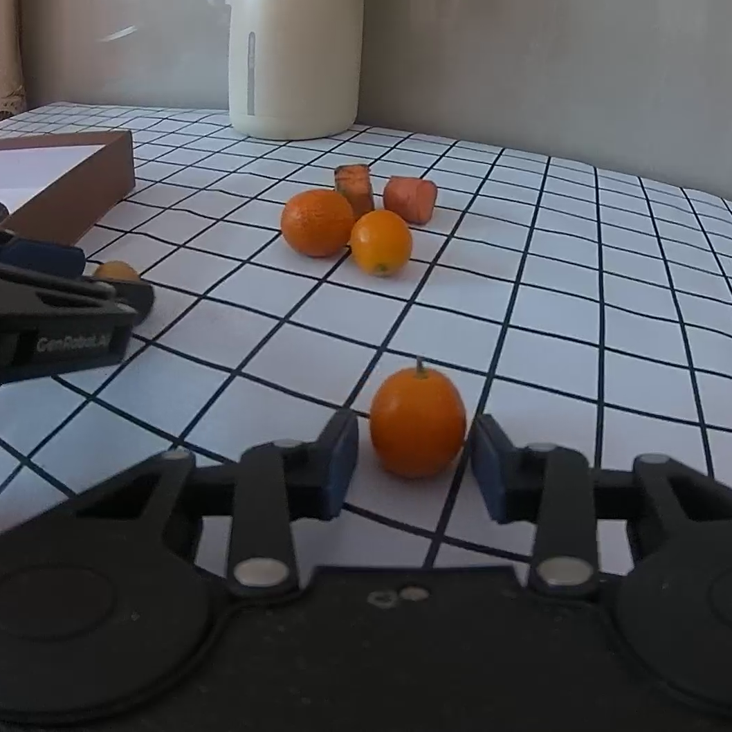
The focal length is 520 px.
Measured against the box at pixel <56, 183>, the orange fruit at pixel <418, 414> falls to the right in the image.
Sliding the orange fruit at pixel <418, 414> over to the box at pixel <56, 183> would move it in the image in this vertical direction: up.
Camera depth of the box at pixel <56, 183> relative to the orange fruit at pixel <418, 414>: farther.
